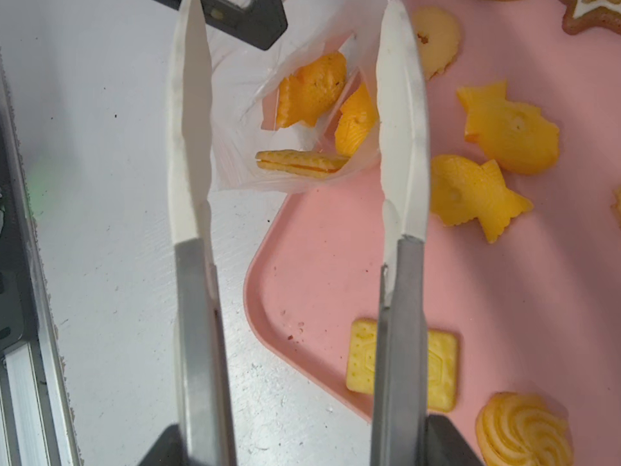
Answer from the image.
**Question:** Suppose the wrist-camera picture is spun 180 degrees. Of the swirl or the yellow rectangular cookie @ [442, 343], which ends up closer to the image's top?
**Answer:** the swirl

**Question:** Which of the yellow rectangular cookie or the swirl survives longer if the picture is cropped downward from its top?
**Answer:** the swirl

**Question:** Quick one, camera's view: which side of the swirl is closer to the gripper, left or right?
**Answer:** left

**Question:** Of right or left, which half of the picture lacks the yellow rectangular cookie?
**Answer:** left

